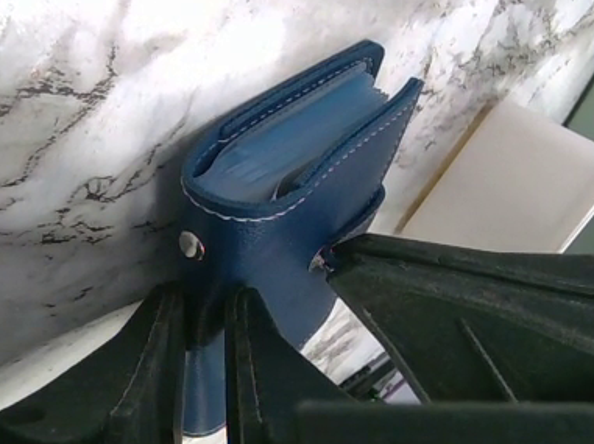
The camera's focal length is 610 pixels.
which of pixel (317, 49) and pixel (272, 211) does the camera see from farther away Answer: pixel (317, 49)
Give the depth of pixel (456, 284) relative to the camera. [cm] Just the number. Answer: 16.9
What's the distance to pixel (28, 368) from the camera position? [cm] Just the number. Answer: 12.9
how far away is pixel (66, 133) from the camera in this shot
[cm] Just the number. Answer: 9.6
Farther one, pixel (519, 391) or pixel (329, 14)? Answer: pixel (519, 391)
